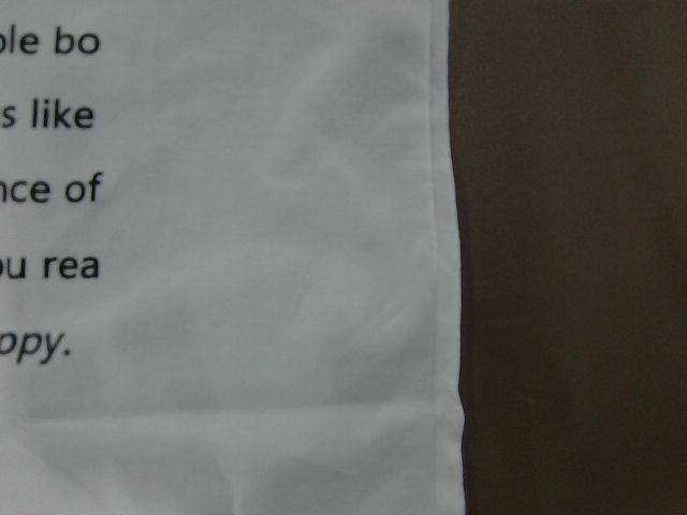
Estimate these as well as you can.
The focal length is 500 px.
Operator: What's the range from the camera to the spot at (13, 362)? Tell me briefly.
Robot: The distance between the lens and the spot at (13, 362) is 0.141 metres.
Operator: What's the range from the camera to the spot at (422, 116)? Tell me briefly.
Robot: The distance between the lens and the spot at (422, 116) is 0.149 metres.
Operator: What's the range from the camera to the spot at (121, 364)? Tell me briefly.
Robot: The distance between the lens and the spot at (121, 364) is 0.142 metres.
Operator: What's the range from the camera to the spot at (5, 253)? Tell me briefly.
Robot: The distance between the lens and the spot at (5, 253) is 0.143 metres.
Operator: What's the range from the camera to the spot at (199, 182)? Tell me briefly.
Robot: The distance between the lens and the spot at (199, 182) is 0.146 metres.
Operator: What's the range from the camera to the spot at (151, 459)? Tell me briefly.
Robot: The distance between the lens and the spot at (151, 459) is 0.141 metres.
